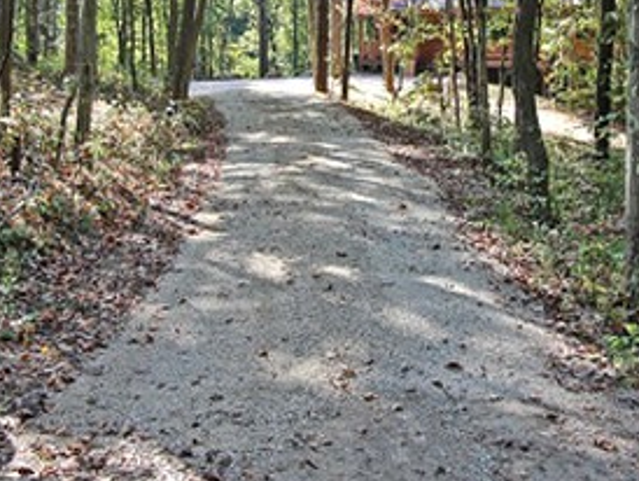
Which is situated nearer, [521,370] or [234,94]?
[521,370]

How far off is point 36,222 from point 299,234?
2.62m

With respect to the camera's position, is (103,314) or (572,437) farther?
(103,314)

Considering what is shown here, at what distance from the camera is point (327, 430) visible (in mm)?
5148

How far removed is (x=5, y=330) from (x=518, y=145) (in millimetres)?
8031

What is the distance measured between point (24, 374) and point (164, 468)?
1695mm

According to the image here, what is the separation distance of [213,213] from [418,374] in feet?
18.2

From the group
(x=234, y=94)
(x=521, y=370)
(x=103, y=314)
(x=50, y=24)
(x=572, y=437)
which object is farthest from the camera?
(x=50, y=24)

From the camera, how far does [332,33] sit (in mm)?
31263

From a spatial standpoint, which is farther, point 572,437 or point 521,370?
point 521,370

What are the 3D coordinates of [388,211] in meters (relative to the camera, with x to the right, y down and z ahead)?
(0.82, -0.36, 10.75)

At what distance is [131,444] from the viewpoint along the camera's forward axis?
5.12 metres

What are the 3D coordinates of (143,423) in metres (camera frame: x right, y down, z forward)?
(-1.01, 1.05, 5.38)

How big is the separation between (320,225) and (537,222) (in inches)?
108

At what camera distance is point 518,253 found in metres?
9.35

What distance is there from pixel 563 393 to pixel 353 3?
20239mm

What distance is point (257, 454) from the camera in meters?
4.91

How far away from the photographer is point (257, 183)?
12.7 meters

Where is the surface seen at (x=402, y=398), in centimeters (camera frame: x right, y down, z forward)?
(51, 95, 558)

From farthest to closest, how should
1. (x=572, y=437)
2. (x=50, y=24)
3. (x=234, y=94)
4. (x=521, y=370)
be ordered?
(x=50, y=24) → (x=234, y=94) → (x=521, y=370) → (x=572, y=437)

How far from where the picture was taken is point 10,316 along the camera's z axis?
688 cm

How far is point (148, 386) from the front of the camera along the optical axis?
5941 millimetres

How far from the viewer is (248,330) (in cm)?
690
